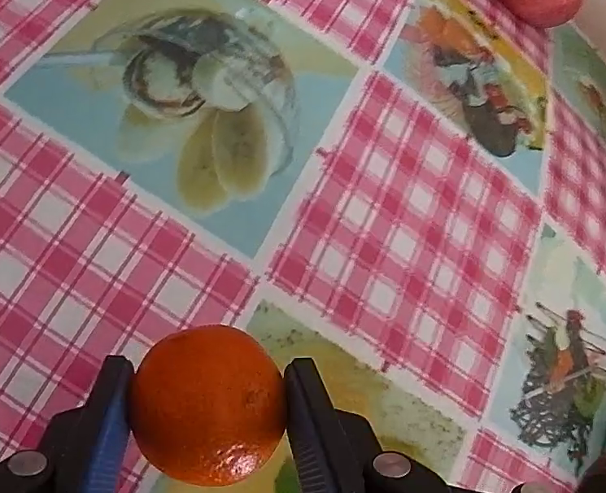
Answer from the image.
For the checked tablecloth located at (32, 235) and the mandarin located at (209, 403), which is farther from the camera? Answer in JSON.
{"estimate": "checked tablecloth"}
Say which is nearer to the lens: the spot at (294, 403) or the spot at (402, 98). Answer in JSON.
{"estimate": "spot at (294, 403)"}
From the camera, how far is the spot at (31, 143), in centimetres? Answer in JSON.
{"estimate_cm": 15.2}
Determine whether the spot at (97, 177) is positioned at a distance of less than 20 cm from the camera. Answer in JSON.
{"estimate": true}
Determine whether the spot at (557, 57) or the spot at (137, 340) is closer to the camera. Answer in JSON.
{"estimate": "spot at (137, 340)"}
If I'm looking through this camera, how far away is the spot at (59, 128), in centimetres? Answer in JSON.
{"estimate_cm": 15.8}
